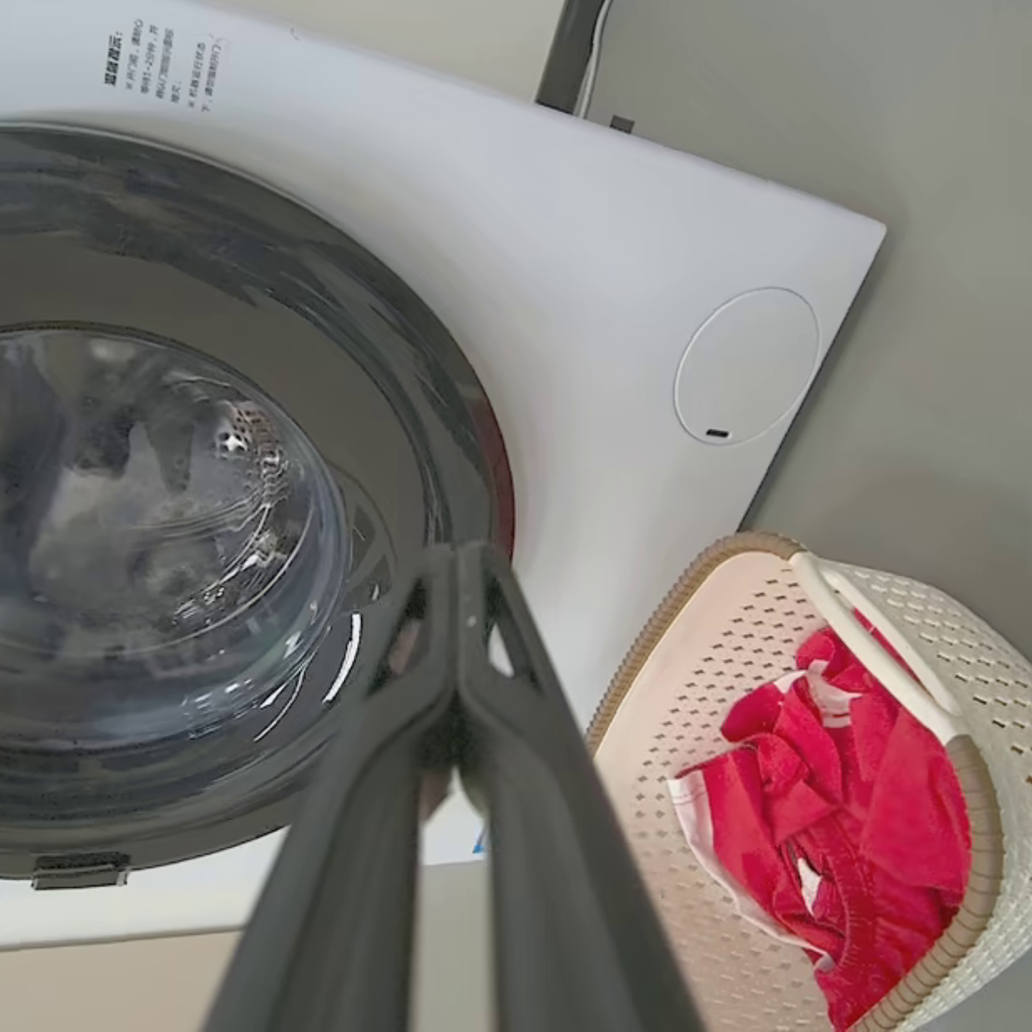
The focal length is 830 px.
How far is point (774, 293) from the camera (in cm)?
52.2
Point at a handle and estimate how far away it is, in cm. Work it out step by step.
Position in the image: (925, 700)
Edge pixels: (798, 553), (957, 733)
Size in pixels = √((957 - 798)² + (733 - 553)²) = 240 px
Real size ≈ 10.7 cm
Depth = focal length × real size / size in pixels = 830 × 10.7 / 240 = 37.0 cm
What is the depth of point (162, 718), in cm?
55.3
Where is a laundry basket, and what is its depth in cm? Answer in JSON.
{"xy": [755, 591], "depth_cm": 49.6}
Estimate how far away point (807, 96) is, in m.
0.650
